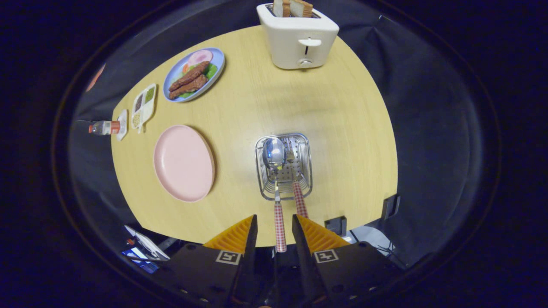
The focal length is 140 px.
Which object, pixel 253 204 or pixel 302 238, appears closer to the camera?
pixel 302 238

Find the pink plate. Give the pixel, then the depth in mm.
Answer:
[184, 162], 295 mm

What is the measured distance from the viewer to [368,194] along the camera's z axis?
274mm

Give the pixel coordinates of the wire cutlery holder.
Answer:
(262, 188)

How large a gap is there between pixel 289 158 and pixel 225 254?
236 millimetres

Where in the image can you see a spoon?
(274, 152)

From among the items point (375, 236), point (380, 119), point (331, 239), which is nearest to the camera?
point (331, 239)

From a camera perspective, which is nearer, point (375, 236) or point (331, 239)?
point (331, 239)

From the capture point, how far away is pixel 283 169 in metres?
0.279

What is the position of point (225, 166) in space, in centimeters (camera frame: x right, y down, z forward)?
(-10.7, 3.1, 29.7)

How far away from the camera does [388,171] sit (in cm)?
26.7

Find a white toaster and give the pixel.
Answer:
(298,38)

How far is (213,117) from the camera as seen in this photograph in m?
0.291

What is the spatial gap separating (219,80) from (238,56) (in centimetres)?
9.8

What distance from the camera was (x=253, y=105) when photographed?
286 mm

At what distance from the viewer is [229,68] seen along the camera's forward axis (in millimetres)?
280

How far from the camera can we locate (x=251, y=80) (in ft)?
0.924

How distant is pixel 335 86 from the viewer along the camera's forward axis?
10.68 inches

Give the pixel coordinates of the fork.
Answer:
(299,201)

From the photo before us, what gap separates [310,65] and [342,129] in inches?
7.32

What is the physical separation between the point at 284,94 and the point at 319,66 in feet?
0.462

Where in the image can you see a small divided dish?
(143, 105)

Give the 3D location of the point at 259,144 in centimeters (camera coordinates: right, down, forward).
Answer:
(-3.1, -2.2, 28.8)
